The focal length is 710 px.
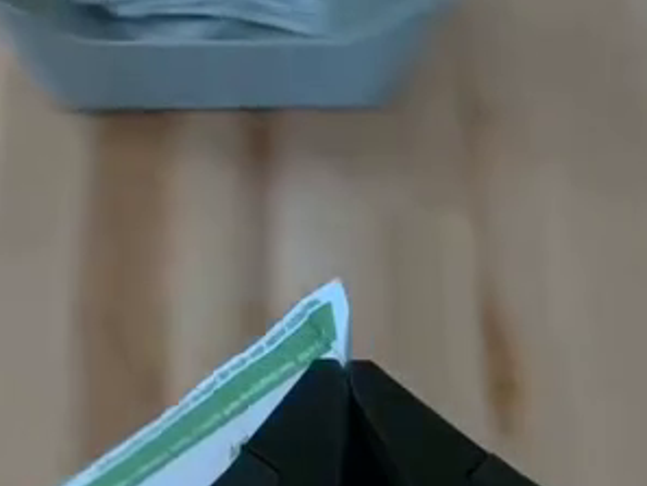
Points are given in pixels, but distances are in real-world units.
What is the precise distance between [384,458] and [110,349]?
0.775ft

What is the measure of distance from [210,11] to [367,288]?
16.1 centimetres

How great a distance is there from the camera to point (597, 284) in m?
0.32

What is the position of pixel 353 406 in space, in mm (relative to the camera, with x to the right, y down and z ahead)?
(4, 21, 89)

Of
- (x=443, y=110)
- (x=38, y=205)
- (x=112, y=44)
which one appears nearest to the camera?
(x=112, y=44)

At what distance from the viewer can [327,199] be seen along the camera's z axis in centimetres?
32.8

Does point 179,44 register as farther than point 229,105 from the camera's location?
No

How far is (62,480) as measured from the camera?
271 millimetres

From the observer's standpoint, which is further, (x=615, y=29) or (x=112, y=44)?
(x=615, y=29)

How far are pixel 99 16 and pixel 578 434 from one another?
0.30m

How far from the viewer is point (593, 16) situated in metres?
0.38

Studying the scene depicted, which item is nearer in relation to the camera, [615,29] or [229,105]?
[229,105]

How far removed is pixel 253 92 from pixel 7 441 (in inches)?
7.21

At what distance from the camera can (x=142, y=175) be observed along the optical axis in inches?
12.79

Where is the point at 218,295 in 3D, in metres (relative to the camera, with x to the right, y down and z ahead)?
(-0.046, 0.023, 0.306)

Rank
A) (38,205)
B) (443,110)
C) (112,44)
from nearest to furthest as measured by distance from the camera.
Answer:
1. (112,44)
2. (38,205)
3. (443,110)

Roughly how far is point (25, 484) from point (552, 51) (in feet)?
1.05

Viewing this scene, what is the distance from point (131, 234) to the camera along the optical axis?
12.34 inches

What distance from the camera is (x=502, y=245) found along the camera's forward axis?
32.7 centimetres

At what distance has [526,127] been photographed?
0.35m

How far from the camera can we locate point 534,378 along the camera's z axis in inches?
11.95

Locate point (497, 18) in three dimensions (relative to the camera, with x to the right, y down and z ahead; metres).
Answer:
(0.089, -0.116, 0.376)

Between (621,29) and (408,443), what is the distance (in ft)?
1.18
